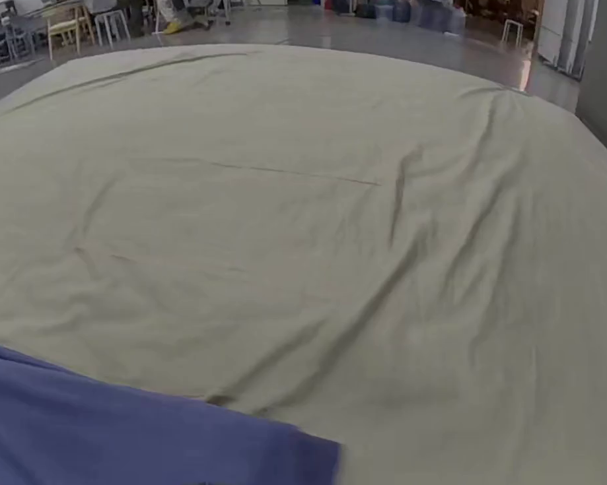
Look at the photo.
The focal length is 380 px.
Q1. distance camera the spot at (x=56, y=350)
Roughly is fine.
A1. ~29 cm

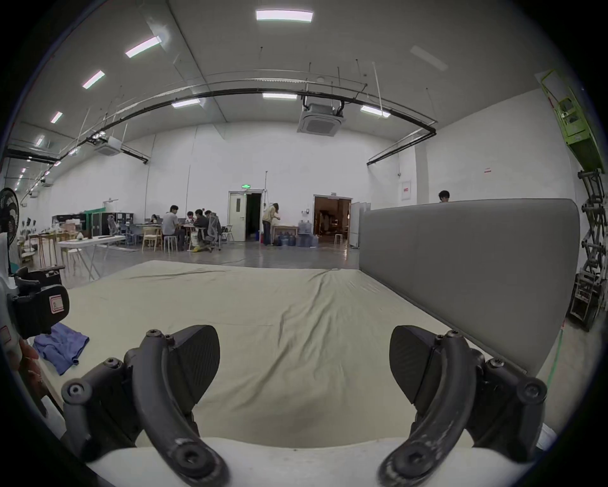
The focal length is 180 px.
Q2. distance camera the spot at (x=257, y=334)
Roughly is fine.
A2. ~55 cm

